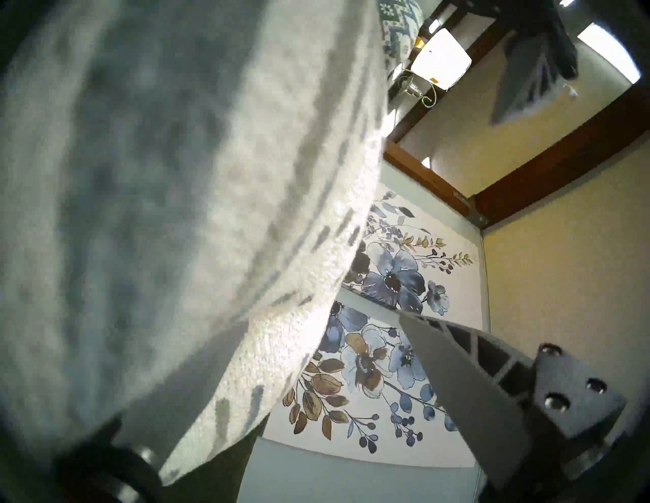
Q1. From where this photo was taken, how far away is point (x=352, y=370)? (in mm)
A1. 1051mm

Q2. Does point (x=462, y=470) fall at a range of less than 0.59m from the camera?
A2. No

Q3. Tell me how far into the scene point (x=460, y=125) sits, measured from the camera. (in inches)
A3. 128.7in

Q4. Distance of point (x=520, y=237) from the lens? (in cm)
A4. 174.2cm

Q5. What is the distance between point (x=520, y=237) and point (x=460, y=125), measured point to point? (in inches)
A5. 91.5in

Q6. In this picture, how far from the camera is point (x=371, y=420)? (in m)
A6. 0.991m

